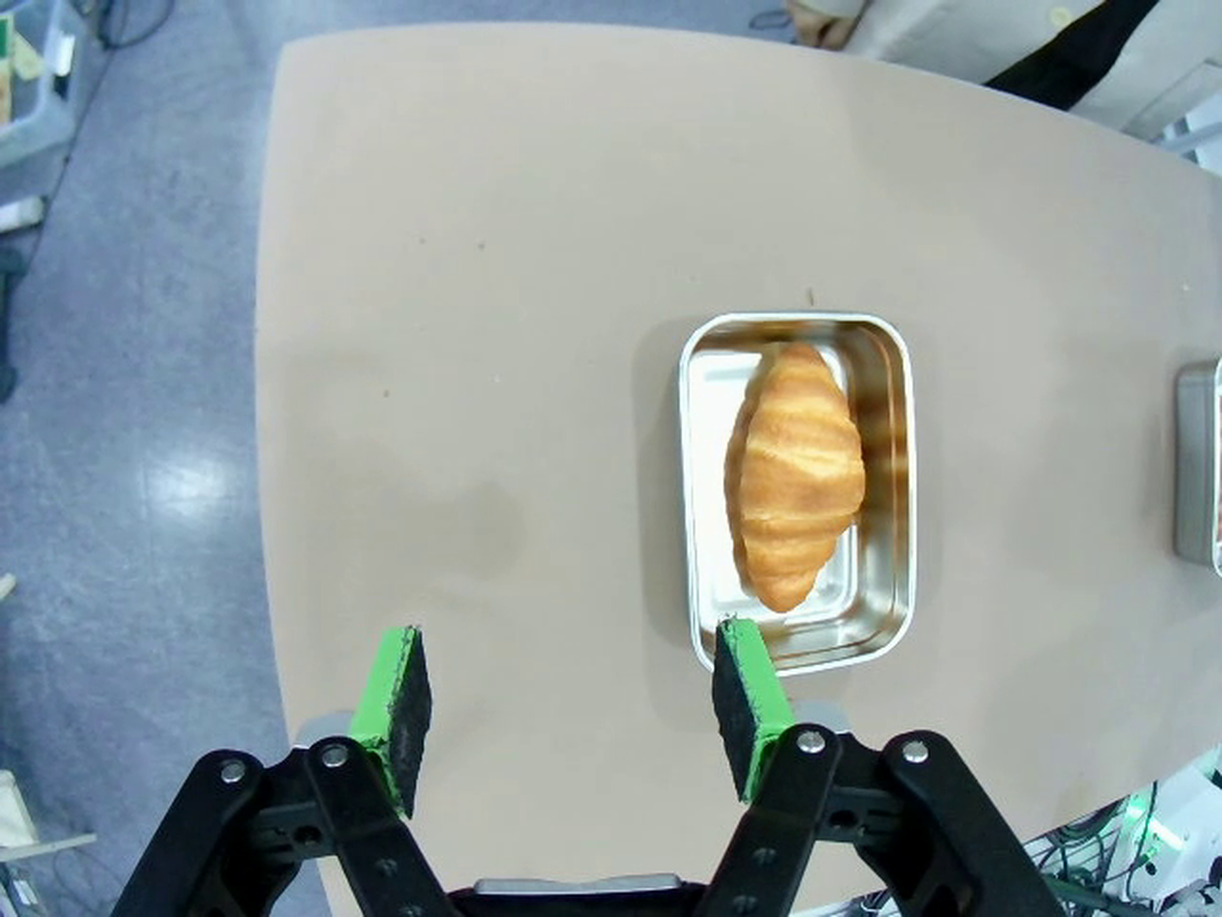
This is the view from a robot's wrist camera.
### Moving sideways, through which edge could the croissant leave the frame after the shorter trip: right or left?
Right.

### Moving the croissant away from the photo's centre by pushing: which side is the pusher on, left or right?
Left.

